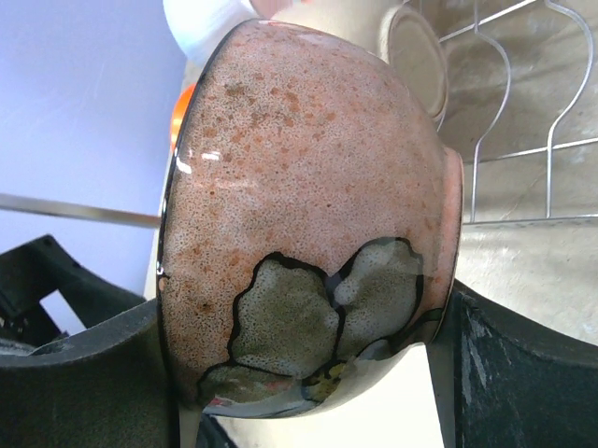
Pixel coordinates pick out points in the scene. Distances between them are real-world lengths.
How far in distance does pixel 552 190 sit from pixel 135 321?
231 millimetres

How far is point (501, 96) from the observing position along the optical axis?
25.8 centimetres

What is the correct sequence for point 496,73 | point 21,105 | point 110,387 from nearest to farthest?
1. point 110,387
2. point 496,73
3. point 21,105

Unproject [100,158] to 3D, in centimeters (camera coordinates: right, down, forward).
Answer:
(-33.4, -11.1, 70.6)

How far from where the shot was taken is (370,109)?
9.3cm

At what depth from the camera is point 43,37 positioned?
63.5 centimetres

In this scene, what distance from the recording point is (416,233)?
0.094 meters

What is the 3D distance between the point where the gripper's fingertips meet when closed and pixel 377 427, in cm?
21.7

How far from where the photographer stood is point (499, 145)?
25.4 centimetres

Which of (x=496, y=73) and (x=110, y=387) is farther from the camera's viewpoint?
(x=496, y=73)

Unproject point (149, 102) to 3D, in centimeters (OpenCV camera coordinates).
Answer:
(-26.3, -21.4, 73.2)

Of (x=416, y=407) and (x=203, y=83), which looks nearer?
(x=203, y=83)

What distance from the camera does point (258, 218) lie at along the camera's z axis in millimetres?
84

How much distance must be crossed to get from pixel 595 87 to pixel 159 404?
0.848 feet

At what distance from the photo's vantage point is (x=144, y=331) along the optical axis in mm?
87

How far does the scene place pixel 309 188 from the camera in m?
0.085

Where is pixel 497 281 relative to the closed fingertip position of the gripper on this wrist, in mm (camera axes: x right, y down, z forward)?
(117, 18, 97)

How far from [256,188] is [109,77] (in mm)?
721

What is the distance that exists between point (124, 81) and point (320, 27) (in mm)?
621

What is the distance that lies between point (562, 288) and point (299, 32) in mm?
204

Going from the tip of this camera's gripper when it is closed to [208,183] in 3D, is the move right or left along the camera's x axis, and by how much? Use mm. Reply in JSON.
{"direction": "left", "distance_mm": 26}

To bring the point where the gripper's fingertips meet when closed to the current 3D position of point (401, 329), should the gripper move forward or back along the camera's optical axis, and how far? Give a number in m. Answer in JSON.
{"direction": "back", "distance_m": 0.051}

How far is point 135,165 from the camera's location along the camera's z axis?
0.740 m

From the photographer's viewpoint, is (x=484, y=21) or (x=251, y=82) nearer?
(x=251, y=82)

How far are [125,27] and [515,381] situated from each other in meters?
0.785

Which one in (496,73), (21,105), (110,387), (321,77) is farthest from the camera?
(21,105)

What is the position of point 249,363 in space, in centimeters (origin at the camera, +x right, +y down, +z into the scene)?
(-1.1, 3.1, 9.0)
